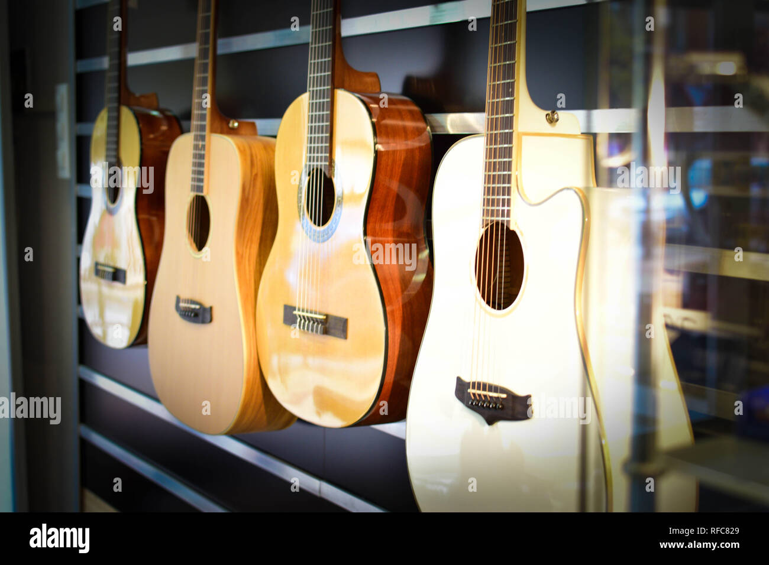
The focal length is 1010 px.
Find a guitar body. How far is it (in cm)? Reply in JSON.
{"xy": [504, 360], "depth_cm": 114.9}
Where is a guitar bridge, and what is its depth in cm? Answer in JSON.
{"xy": [493, 401], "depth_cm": 115.8}
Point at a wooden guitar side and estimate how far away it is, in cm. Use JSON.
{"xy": [399, 230], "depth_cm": 132.5}
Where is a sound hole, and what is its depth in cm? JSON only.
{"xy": [499, 265], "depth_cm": 117.9}
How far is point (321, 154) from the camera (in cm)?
135.4
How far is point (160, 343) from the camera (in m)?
1.645
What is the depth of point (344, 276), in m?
1.323
